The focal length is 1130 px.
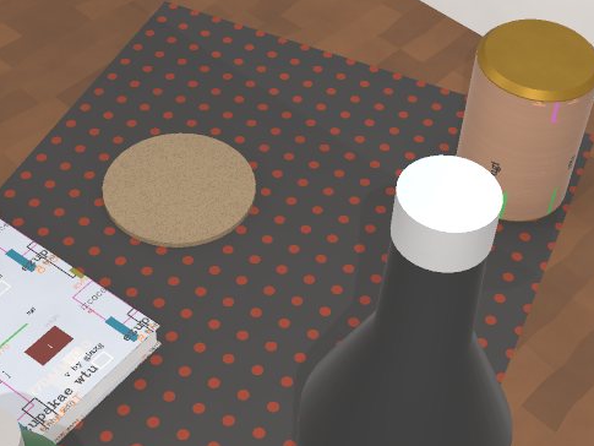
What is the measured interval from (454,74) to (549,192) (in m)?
0.152

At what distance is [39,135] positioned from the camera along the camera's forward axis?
759 mm

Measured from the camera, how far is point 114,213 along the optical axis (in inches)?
27.84

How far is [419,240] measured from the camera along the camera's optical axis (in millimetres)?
313

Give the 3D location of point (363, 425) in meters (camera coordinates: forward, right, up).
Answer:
(0.369, 0.022, -0.066)

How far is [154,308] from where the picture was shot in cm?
66.4

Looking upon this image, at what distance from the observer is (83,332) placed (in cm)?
62.8

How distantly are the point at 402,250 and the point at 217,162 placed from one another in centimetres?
42.9

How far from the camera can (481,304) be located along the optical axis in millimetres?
674

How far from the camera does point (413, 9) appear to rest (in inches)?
34.13

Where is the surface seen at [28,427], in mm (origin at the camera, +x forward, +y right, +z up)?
(587, -138, -105)

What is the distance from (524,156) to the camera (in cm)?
67.2

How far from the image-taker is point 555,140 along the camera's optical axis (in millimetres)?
664

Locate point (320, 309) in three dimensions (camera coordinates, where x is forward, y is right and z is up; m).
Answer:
(0.668, 0.014, -0.051)

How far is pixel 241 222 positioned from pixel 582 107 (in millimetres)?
219
